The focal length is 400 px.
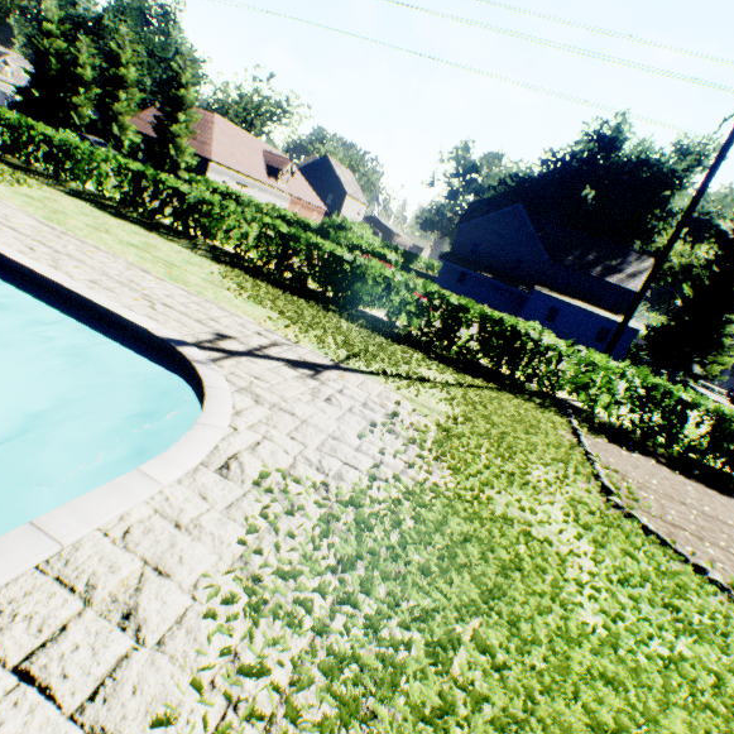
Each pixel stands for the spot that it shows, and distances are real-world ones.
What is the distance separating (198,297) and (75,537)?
6.78 m

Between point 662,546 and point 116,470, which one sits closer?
point 662,546

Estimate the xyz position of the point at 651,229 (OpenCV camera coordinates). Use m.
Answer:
(33.45, -16.23, 47.12)

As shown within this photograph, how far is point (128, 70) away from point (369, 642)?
153 ft

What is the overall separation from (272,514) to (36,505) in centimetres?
503

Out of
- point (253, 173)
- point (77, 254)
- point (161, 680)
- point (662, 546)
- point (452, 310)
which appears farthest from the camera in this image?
point (253, 173)

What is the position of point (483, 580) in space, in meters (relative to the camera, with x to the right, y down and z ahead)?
(1.06, 1.95, 3.72)

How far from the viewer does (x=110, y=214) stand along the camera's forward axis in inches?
544

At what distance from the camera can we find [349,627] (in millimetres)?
2831

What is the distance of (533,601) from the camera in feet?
12.3

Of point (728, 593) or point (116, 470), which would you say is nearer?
point (728, 593)

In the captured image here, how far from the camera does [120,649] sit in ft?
7.41

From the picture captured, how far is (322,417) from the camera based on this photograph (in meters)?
5.69

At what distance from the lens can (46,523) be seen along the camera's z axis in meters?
2.72

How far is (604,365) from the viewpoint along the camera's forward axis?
11153mm

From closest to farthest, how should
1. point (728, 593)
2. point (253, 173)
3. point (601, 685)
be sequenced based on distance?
point (601, 685), point (728, 593), point (253, 173)

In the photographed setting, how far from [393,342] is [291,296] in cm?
337

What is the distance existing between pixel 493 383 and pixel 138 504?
9.68 m

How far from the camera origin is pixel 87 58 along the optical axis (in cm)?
3495

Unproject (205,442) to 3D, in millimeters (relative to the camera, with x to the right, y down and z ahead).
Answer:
(-1644, 768, 4138)

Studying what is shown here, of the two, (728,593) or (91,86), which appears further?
(91,86)

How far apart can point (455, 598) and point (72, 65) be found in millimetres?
50034

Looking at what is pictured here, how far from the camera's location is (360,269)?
12808mm
